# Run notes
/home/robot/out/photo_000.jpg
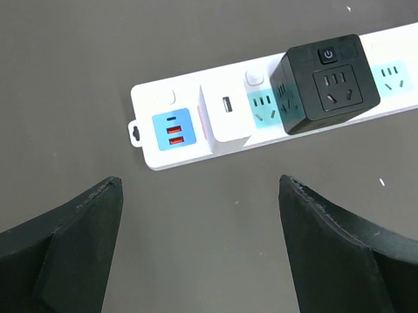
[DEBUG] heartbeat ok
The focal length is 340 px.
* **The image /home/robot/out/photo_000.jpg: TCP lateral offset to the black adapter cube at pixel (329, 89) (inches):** right 3.8
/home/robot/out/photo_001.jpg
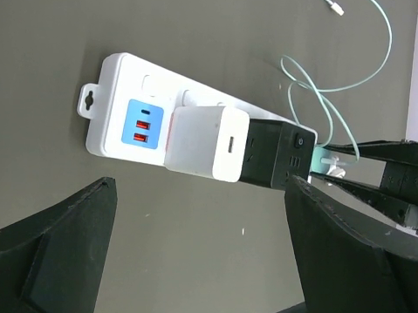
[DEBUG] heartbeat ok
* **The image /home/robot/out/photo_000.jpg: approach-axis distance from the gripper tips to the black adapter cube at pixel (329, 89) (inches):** 4.4
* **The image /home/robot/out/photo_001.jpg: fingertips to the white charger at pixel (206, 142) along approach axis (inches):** 3.1
